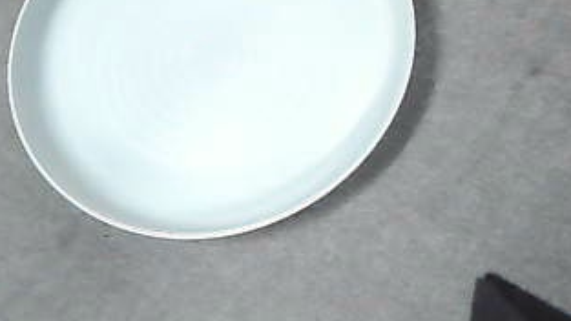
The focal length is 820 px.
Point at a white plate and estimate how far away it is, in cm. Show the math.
Position in the image: (214, 44)
Edges: (10, 55), (413, 55)
Span in the image = 413 - 10 = 403 px
Real span ~ 18.5 cm
Depth = focal length * real span / span in the image = 820 * 18.5 / 403 = 37.6 cm
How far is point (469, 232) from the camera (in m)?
0.33
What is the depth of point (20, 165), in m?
0.39
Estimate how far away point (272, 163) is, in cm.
35.2
